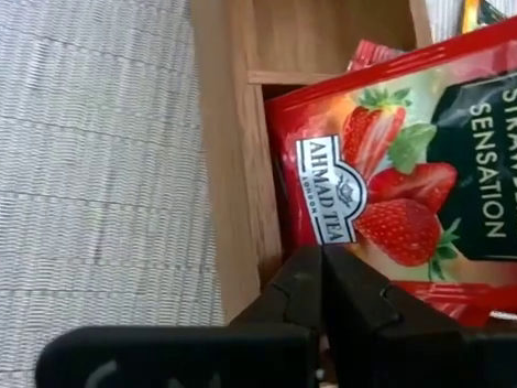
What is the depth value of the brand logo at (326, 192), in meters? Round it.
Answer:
0.10 m
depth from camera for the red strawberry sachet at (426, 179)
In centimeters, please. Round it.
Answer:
9 cm
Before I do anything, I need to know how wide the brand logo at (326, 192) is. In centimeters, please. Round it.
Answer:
2 cm
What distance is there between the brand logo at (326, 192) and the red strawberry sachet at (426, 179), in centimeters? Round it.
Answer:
3 cm
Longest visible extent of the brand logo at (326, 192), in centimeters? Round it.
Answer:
3 cm
